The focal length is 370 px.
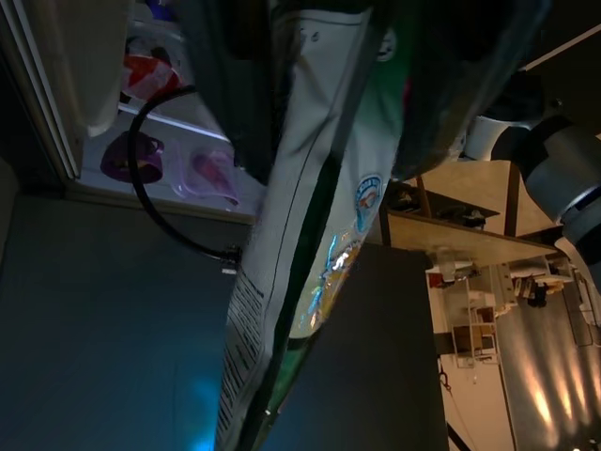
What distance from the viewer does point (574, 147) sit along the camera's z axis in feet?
1.00

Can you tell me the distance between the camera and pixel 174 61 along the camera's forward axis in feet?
2.10

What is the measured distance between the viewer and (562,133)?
0.31 metres

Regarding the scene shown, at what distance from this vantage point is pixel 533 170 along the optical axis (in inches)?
12.81

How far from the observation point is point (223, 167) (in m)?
0.67

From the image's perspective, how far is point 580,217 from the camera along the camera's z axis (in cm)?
29.8

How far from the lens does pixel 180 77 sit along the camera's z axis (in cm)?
67.0

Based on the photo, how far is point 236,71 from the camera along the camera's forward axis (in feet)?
0.22

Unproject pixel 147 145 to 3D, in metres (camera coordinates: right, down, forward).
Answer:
(-0.249, -0.142, 0.604)

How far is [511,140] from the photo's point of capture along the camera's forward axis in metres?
0.34
